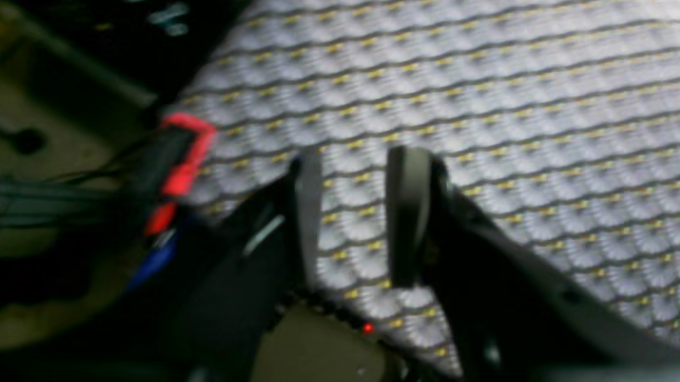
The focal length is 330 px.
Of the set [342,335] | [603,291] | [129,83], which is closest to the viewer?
[603,291]

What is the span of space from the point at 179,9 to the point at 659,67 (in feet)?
2.53

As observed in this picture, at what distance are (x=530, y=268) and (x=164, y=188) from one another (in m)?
0.22

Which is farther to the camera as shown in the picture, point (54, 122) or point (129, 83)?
point (54, 122)

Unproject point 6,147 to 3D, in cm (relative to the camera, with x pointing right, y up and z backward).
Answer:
(-101.6, 13.2, -104.8)

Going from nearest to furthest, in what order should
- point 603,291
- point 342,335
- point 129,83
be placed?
point 603,291
point 129,83
point 342,335

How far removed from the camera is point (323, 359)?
38.37 inches

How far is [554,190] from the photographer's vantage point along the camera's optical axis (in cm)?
25.6

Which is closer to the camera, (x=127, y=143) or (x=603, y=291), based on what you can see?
(x=603, y=291)

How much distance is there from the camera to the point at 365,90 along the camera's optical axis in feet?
0.86

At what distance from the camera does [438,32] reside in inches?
10.52

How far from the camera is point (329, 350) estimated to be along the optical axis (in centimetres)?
97.7

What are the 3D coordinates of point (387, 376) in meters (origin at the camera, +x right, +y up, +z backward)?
(0.141, -0.549, -0.968)

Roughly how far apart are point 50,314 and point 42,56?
79.8 centimetres

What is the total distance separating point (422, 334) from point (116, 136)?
1140mm

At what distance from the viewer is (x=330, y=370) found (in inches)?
38.23

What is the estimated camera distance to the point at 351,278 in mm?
245

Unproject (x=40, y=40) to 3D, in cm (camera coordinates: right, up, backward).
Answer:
(-60.0, 30.2, -68.5)

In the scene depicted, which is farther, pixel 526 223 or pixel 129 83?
pixel 129 83

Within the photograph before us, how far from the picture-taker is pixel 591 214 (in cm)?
25.3

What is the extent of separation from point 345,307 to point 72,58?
2.511ft

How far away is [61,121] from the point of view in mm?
1060

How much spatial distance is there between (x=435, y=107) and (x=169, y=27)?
639 millimetres
